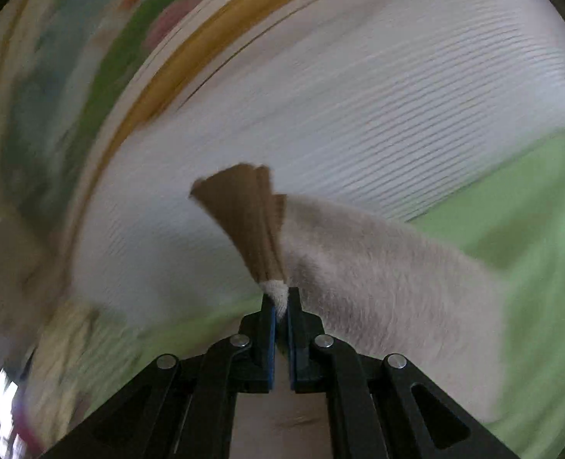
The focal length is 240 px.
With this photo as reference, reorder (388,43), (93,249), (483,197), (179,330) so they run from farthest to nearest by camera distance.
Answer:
(179,330)
(93,249)
(483,197)
(388,43)

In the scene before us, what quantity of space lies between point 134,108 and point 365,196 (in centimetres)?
51.8

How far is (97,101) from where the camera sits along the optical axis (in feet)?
2.03

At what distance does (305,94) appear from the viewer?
0.785 ft

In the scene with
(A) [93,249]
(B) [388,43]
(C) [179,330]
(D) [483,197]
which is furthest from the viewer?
(C) [179,330]

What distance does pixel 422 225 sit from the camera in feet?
0.94

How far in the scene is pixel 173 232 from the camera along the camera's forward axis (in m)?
0.35

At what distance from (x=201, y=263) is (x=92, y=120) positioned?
858 millimetres

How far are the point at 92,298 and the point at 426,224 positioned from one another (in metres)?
0.85

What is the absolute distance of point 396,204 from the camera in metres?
0.29

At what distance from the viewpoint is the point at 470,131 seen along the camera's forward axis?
220 mm

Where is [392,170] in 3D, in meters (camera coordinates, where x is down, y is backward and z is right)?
(-0.073, -0.267, 0.137)

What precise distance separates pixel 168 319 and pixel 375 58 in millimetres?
660

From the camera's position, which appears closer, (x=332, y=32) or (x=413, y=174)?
(x=332, y=32)

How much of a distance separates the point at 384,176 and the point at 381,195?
27 millimetres

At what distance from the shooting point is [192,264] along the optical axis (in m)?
0.39

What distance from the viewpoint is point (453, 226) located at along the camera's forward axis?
25.7 cm

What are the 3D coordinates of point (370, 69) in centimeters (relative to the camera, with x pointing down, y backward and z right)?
(-18.0, -20.9, 9.9)

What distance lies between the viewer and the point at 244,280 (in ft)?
1.32

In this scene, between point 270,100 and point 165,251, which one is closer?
point 270,100

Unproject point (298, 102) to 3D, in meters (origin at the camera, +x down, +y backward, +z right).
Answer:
(-0.145, -0.244, 0.018)

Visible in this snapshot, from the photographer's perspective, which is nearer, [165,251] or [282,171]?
[282,171]

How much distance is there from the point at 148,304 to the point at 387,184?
560 millimetres
